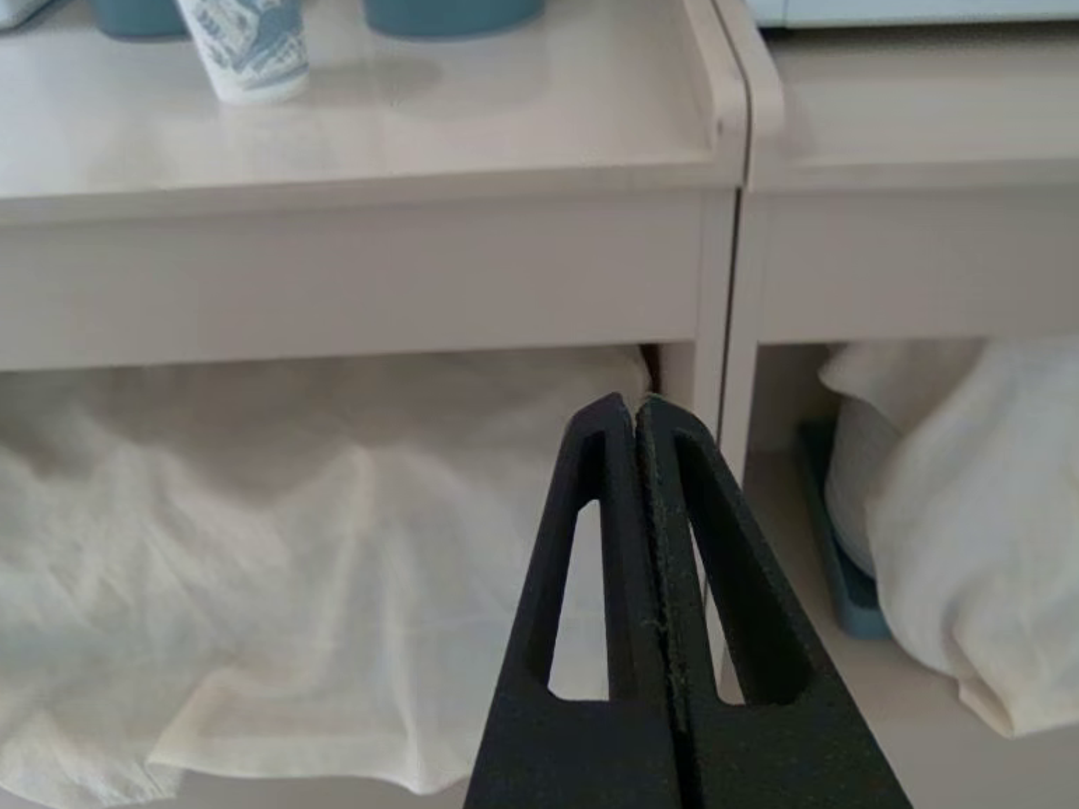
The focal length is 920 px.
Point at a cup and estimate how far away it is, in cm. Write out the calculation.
Location: (248, 42)
Edge pixels: (193, 37), (303, 26)
Size in pixels = √((303 - 193)² + (37 - 26)²) = 111 px
Real size ≈ 5.6 cm
Depth = focal length · real size / size in pixels = 920 · 5.6 / 111 = 46.4 cm
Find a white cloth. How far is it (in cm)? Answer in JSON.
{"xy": [185, 557], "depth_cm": 74.0}
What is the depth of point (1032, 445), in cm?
66.0
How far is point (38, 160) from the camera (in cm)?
45.9
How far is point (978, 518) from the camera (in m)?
0.693
